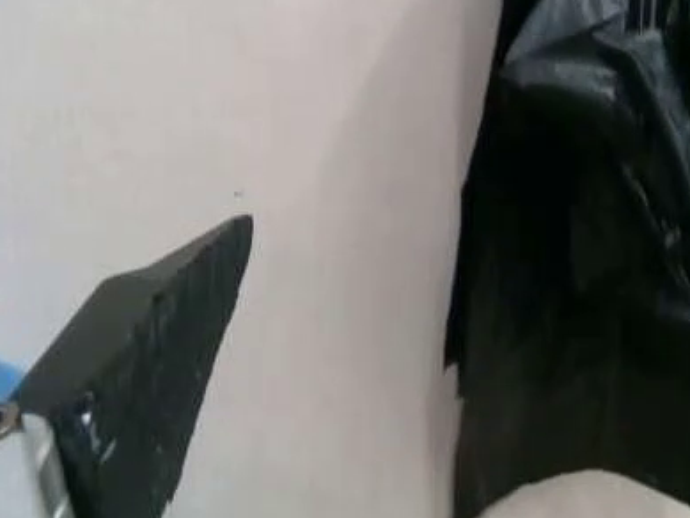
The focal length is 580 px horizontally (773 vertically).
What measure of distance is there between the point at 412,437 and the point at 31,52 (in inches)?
14.41

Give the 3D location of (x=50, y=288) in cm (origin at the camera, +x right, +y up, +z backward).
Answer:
(-21.5, -1.6, -45.8)

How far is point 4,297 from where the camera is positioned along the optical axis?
0.457 metres

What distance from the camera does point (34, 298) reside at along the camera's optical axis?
45.9 cm

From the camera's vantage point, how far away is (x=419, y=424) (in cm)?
51.2

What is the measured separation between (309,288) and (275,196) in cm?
6.3

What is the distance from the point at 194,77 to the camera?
431mm

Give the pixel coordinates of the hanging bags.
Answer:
[664, 164]

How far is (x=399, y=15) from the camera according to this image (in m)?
0.432

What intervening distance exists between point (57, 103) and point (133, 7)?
2.90 inches

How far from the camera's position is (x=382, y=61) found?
0.438 meters

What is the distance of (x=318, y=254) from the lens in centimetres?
46.9

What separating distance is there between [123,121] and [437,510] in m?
0.362

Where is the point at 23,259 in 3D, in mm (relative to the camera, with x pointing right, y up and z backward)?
(-230, 0, -452)

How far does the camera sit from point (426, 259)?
1.572 ft
